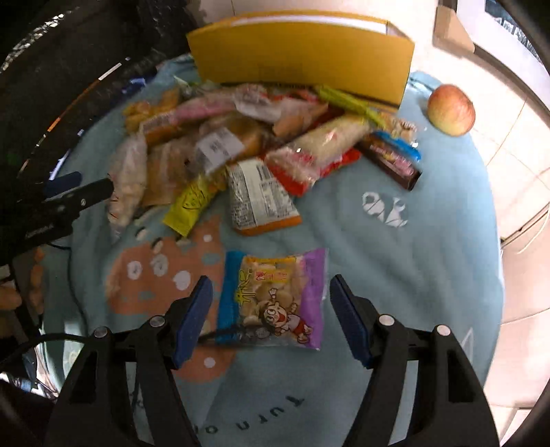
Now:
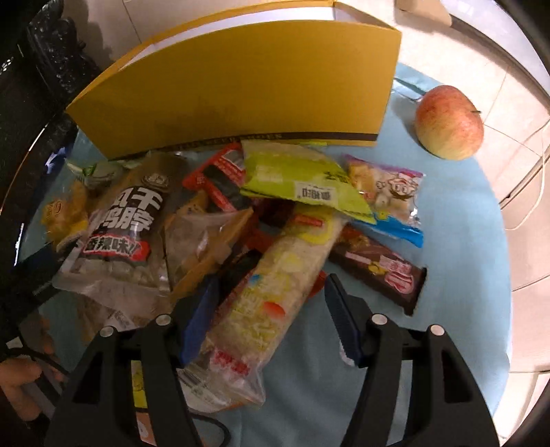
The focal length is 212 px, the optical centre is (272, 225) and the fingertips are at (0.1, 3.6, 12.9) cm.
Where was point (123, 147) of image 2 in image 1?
[223, 74]
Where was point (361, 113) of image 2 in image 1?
[389, 88]
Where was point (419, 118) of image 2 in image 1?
[429, 102]
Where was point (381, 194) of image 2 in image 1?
[395, 128]
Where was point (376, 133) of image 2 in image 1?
[398, 104]
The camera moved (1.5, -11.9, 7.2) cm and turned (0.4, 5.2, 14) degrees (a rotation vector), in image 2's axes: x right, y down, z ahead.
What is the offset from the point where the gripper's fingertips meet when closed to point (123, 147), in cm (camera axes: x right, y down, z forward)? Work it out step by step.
In image 1: (223, 74)
Lens distortion: too large to triangulate
Depth ≈ 19.0 cm
Right of the camera ≈ -17.3 cm
Down from the camera ≈ -9.0 cm
Offset = (right, down, depth) - fingertips = (-17.3, -9.0, 19.0) - (0.1, 3.6, 12.9) = (-17.4, -12.6, 6.1) cm
Would the fingertips close on that exact spot? no
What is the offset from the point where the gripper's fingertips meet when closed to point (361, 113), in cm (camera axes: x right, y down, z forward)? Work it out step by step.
In image 1: (389, 88)
Lens distortion: too large to triangulate
Depth ≈ 14.5 cm
Right of the camera ≈ 7.3 cm
Down from the camera ≈ -9.1 cm
Offset = (right, down, depth) - fingertips = (7.3, -9.1, 14.5) - (0.1, 3.6, 12.9) = (7.2, -12.7, 1.6) cm
Would the fingertips close on that exact spot? no
